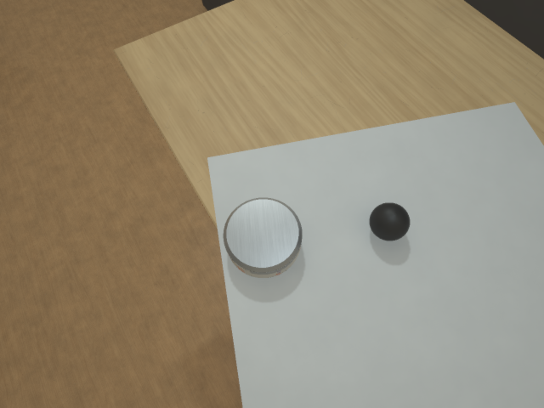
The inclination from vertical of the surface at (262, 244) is 90 degrees.
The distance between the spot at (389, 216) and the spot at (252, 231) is 145 mm.
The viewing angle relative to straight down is 25 degrees.
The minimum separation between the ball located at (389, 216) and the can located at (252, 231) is 77 mm.
